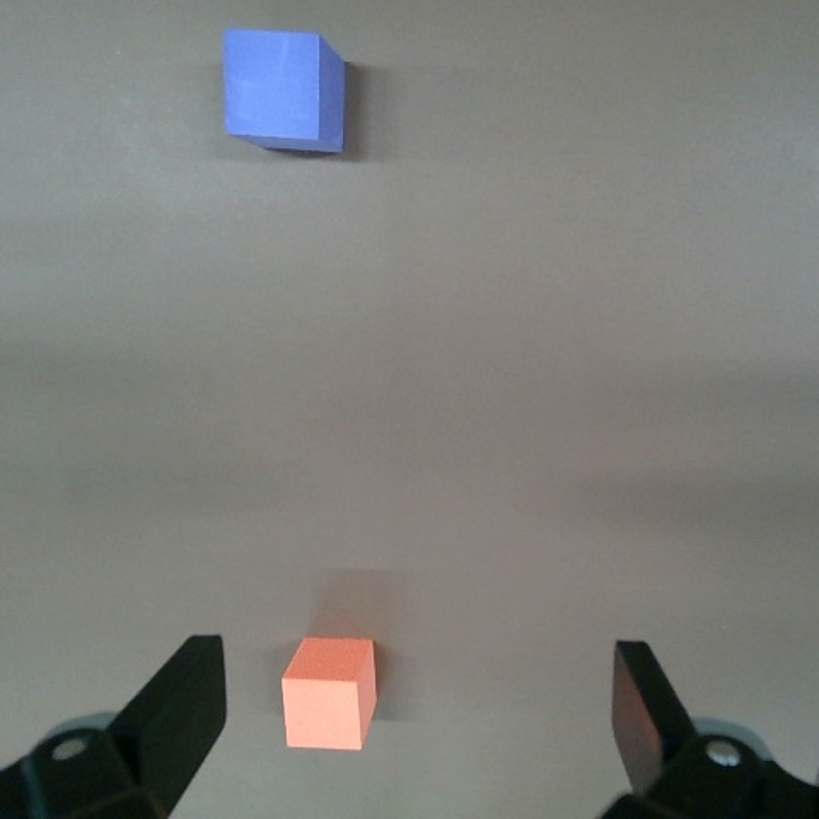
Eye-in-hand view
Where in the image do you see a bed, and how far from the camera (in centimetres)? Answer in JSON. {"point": null, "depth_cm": null}
Where in the image do you see the orange block, and how far from the camera (in centimetres)? Answer in JSON. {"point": [330, 691], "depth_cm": 51}
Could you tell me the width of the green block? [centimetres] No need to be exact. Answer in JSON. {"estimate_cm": null}
